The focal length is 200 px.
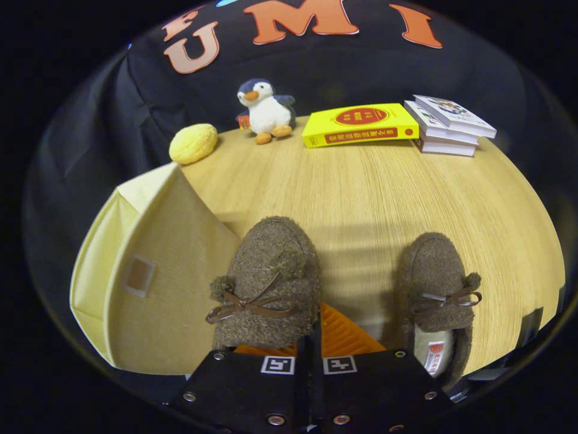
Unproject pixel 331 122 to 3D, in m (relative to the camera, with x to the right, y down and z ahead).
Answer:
(0.097, -0.265, 0.423)

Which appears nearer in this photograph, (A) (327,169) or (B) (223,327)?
(B) (223,327)

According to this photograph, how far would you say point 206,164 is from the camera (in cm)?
55.4

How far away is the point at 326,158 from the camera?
0.401m

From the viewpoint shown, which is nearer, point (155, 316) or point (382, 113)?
point (155, 316)

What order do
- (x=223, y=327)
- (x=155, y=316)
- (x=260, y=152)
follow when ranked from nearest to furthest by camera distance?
(x=223, y=327)
(x=155, y=316)
(x=260, y=152)

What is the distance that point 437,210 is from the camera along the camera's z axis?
24.6cm

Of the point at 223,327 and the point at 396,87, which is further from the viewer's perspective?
the point at 396,87

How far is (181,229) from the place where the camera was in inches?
7.59

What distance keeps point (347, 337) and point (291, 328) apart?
31 millimetres

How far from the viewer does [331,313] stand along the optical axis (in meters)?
0.113

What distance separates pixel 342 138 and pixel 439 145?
224 millimetres

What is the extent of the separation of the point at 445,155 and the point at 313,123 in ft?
1.107

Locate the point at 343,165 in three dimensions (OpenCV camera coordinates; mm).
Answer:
(107, -119, 373)

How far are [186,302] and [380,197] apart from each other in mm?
323

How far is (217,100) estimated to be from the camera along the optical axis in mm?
706

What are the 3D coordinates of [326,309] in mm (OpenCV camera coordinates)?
(24, 72, 119)

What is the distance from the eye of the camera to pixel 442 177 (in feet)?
0.934

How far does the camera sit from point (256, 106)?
472mm

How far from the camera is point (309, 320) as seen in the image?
3.91 inches

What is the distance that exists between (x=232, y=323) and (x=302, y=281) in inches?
2.10

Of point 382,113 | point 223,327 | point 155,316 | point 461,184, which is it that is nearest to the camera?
point 223,327

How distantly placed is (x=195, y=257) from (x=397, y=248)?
0.253 meters
